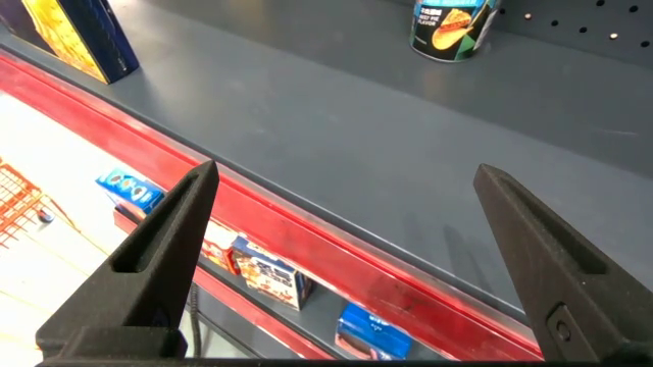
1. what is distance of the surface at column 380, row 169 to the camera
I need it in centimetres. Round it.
It's roughly 24 cm from the lens.
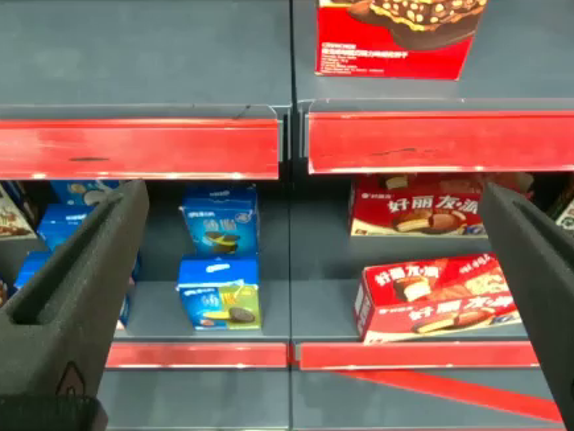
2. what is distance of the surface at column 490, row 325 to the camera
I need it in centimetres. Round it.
It's roughly 59 cm from the lens.
